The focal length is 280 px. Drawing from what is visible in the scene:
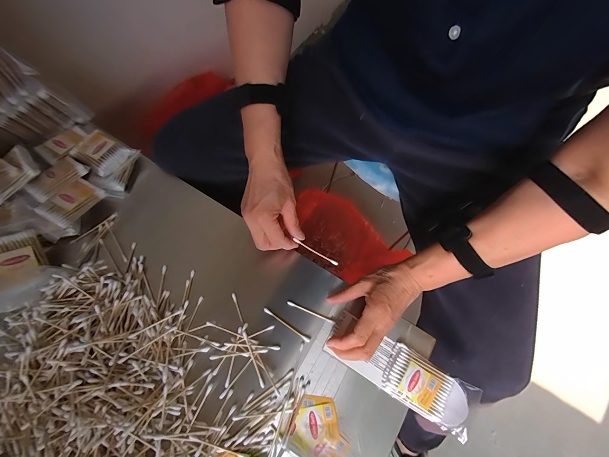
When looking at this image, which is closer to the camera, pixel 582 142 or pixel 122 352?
pixel 582 142

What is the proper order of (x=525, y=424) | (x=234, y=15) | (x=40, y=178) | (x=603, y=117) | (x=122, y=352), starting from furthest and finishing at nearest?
(x=525, y=424) → (x=40, y=178) → (x=122, y=352) → (x=234, y=15) → (x=603, y=117)

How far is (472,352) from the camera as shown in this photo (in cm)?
40.8

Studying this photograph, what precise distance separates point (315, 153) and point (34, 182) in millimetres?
415

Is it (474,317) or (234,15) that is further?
(474,317)

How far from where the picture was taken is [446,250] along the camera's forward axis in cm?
32.6

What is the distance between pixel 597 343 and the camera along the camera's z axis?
2.904ft

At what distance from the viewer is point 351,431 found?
0.34m

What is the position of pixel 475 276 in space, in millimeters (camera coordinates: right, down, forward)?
(201, 56, 324)

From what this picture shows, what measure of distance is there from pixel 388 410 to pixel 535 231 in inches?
10.53

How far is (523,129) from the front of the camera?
0.995 ft

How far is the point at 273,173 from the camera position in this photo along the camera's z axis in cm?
33.8

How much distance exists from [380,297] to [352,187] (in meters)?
0.72

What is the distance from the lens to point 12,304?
0.34 m

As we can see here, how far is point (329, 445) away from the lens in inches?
13.02

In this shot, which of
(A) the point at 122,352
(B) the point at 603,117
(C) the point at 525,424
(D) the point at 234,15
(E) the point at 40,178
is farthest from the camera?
(C) the point at 525,424

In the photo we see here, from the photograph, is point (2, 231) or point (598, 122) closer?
point (598, 122)

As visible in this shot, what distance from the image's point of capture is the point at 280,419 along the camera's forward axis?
336 millimetres

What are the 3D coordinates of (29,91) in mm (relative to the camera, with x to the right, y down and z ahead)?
(-400, -199, 399)

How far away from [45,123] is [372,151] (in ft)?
1.75

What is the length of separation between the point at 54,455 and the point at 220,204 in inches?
15.74

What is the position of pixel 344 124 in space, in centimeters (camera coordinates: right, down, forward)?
(6.2, -16.4, 43.4)
